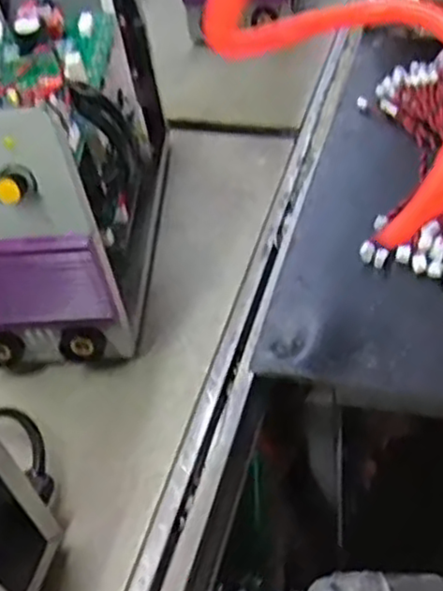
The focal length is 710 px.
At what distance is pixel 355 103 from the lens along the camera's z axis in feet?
2.836

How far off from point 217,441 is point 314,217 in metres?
0.283

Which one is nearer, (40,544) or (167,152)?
(40,544)

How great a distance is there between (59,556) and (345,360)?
274 millimetres

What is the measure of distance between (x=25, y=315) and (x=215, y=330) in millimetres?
172

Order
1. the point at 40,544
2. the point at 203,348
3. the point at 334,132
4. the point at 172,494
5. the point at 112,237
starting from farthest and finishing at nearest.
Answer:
1. the point at 334,132
2. the point at 112,237
3. the point at 203,348
4. the point at 172,494
5. the point at 40,544

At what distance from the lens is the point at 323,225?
740 mm

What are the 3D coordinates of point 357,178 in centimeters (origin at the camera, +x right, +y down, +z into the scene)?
(15.6, -13.3, 81.0)

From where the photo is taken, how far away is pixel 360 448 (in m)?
1.109

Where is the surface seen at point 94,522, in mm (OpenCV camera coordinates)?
(-97, 174, 547)

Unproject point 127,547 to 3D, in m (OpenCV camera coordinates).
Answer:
(-0.070, 0.190, 0.533)

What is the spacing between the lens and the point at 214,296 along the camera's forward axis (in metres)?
0.701

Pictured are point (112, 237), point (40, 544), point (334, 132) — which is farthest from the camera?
point (334, 132)

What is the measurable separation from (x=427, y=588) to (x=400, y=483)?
2.696 feet

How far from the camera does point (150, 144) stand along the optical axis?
822mm

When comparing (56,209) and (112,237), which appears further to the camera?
(112,237)

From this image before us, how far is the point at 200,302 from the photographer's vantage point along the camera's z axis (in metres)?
0.700

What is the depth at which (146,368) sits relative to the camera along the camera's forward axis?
63.5 cm

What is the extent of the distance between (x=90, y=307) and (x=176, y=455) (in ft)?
0.454

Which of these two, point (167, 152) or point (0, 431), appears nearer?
point (0, 431)

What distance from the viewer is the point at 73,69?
0.578 metres

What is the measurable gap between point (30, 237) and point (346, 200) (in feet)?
1.220

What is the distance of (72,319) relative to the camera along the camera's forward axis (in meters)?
0.595
